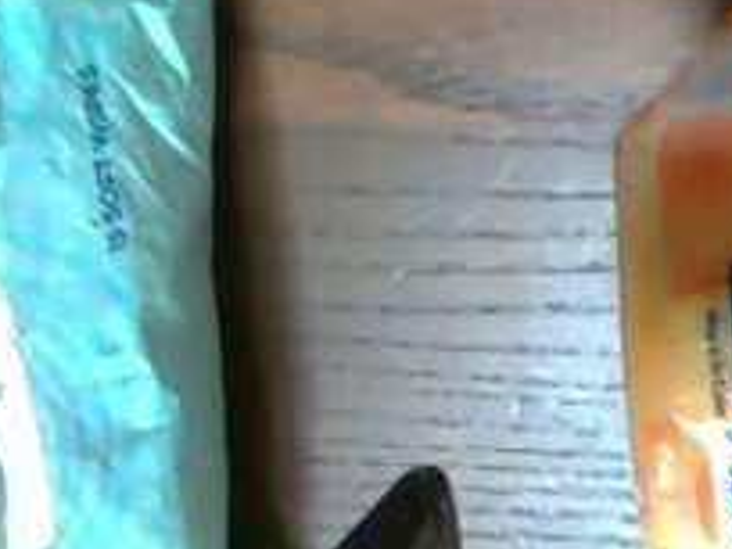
the surface at (403, 507) depth (from camera) (cm) ... 8.8
viewer distance to the surface at (561, 464) (cm) ... 16.4
distance from camera to the surface at (224, 130) (cm) ... 16.5
closer one (the surface at (428, 504), the surface at (669, 59)) ... surface at (428, 504)
depth of the surface at (597, 245) (cm) ... 14.9
the surface at (285, 55) depth from viewpoint (cm) ... 15.6
